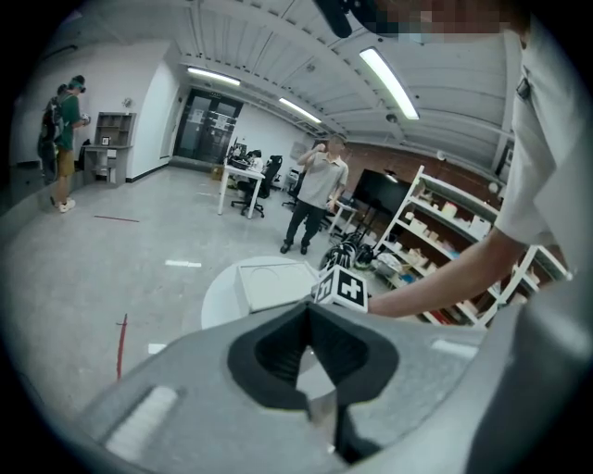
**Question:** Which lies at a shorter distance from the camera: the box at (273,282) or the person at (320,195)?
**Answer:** Going with the box.

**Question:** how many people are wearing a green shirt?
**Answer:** there is one person in a green shirt.

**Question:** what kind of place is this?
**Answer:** an indoor office or lab space

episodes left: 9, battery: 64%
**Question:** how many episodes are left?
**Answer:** 9 episodes

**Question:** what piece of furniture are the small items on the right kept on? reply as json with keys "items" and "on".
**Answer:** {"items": "small items", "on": "white shelving unit"}

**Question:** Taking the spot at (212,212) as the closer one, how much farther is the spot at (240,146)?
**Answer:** The spot at (240,146) is farther by 0.47 meters.

